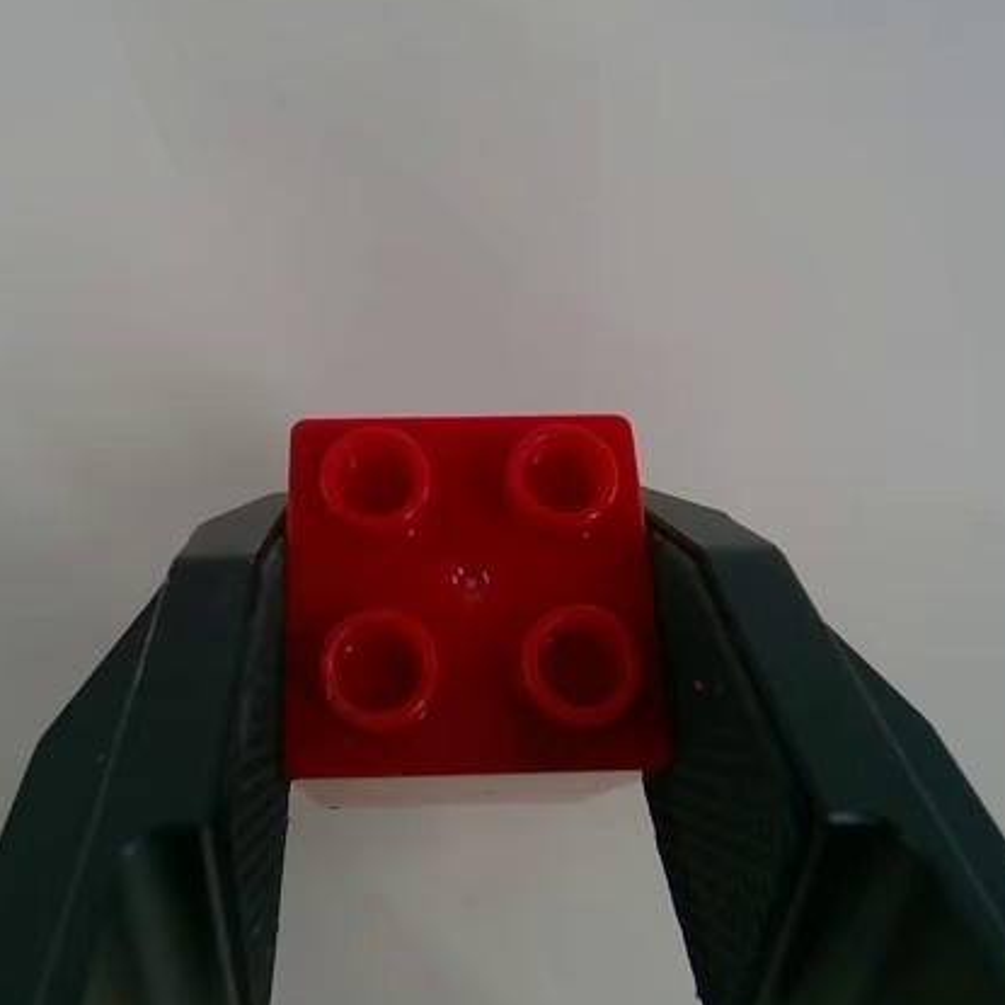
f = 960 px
> How wide should I open the fingers to get around the red brick?
A) 20 millimetres
B) 31 millimetres
B) 31 millimetres
